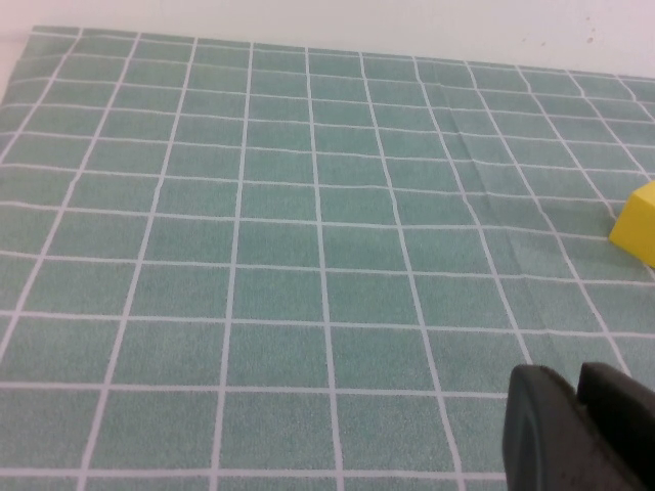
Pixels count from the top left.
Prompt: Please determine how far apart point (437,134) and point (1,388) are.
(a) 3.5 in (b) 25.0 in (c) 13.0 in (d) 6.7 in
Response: c

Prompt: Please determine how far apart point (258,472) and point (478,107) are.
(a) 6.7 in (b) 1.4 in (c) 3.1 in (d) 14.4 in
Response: d

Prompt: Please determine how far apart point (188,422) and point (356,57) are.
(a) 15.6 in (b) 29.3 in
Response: a

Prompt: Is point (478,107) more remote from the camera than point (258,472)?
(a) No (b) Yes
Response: b

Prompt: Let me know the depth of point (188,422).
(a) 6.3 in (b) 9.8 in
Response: b

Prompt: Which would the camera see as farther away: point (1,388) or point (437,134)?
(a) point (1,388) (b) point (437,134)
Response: b

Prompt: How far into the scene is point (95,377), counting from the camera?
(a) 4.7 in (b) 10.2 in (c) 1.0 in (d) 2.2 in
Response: b

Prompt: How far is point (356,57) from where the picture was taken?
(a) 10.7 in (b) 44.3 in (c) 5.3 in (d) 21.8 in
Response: d

